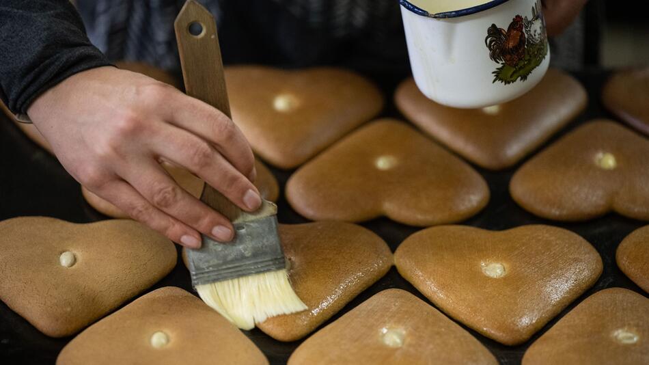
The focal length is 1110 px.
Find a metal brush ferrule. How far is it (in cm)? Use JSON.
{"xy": [238, 253], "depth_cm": 69.5}
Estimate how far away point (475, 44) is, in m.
0.694
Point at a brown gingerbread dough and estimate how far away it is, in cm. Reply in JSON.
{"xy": [499, 274], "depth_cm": 71.0}
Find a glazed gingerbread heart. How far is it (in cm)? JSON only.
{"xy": [326, 273], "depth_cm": 71.8}
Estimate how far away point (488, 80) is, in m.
0.712
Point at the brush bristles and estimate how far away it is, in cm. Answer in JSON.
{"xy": [252, 298], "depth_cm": 69.8}
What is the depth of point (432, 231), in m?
0.752
